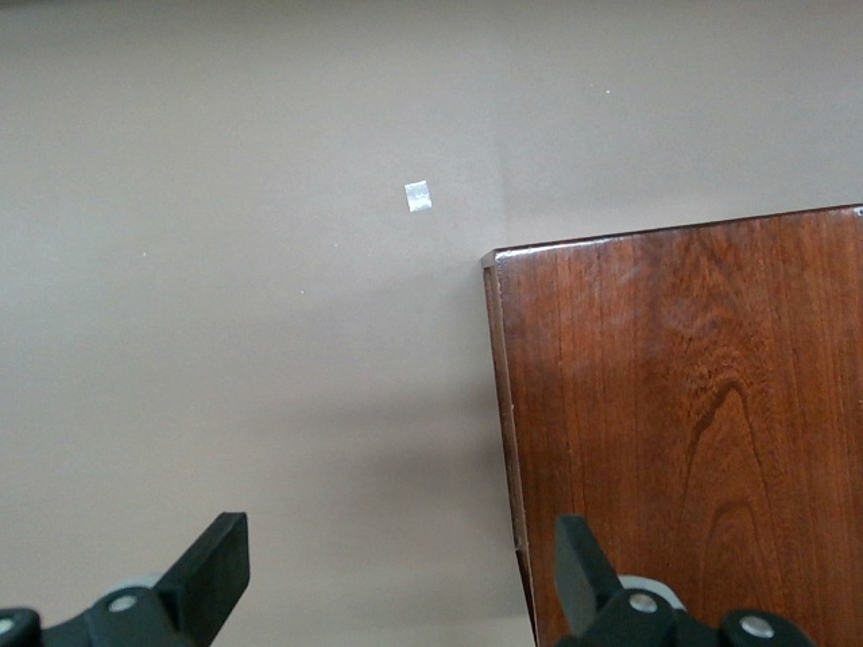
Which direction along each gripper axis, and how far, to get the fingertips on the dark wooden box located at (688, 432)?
right 19.1 cm, then down 3.0 cm, then forward 20.7 cm
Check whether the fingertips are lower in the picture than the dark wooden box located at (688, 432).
yes
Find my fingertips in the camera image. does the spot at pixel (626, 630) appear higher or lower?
lower
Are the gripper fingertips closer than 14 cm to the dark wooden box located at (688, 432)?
no
